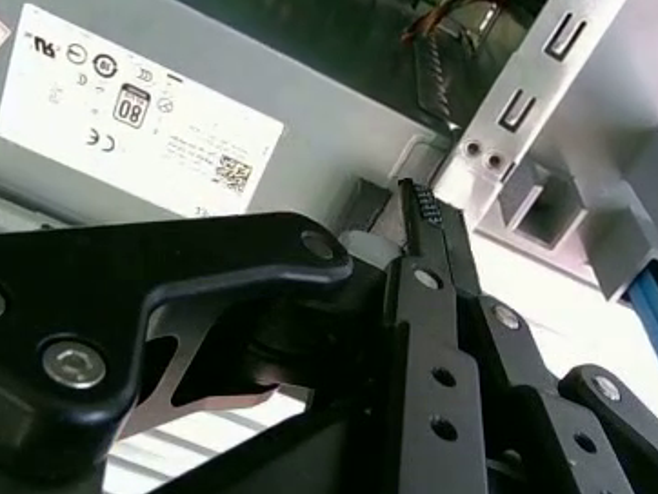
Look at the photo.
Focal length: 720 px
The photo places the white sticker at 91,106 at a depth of 8.2 inches.
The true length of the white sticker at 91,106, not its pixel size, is 3.0 inches.
